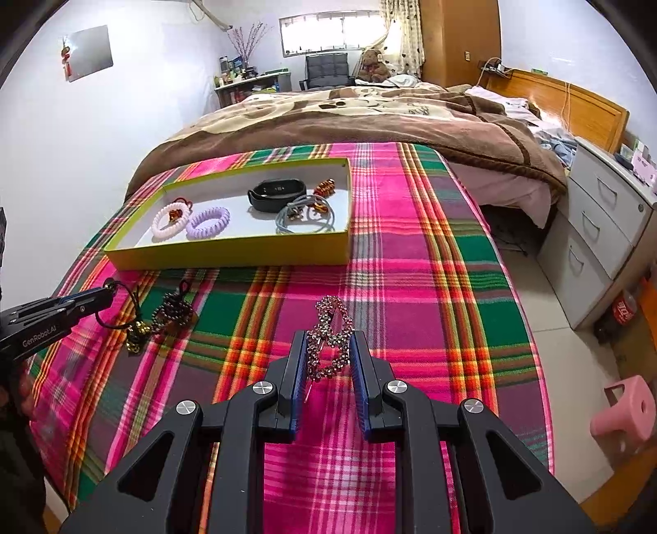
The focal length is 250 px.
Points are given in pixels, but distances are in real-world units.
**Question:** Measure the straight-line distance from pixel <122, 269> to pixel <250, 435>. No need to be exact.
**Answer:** around 28cm

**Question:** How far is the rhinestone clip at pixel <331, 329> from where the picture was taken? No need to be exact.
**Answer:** around 13cm

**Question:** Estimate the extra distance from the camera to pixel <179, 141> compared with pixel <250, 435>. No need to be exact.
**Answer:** around 68cm

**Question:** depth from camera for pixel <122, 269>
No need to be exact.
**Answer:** around 23cm

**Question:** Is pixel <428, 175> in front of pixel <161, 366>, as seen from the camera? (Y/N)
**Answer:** N

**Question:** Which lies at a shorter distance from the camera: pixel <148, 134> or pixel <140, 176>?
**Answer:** pixel <140, 176>

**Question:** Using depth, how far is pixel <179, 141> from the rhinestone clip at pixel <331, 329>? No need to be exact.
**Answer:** around 98cm

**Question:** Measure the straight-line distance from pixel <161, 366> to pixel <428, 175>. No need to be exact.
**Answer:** around 36cm

